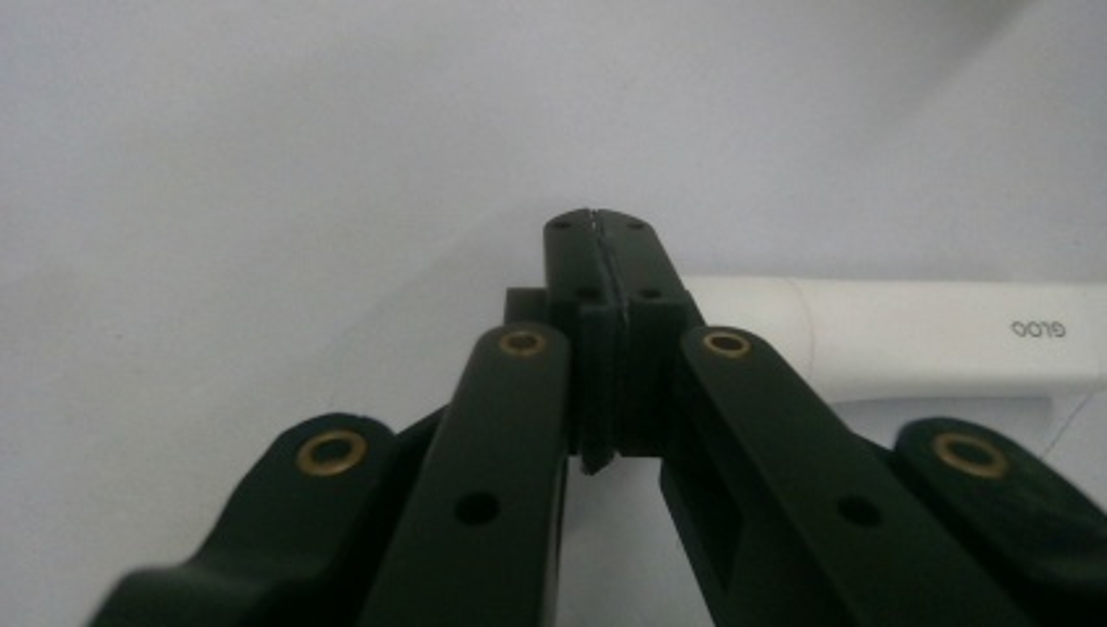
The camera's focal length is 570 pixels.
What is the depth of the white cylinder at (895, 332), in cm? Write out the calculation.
Real span ≈ 2.1 cm
Edges: (894, 399), (896, 284)
Span in pixels = √((896 - 894)² + (399 - 284)²) = 115 px
Distance = focal length · real span / span in pixels = 570 · 2.1 / 115 = 10.4 cm
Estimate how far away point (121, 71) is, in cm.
12.0
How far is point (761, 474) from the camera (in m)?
0.056
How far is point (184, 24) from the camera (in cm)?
12.5
